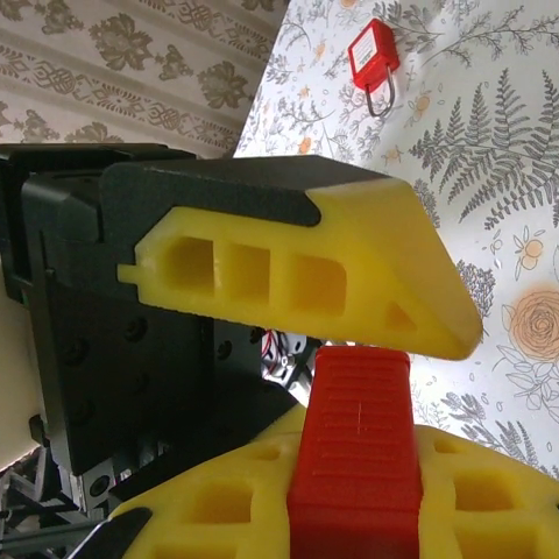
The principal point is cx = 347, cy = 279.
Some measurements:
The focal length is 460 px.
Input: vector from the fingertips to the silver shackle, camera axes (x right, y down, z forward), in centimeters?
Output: (2.7, -19.5, 30.0)
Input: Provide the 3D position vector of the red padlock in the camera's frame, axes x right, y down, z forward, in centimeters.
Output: (2.2, -18.6, 37.5)
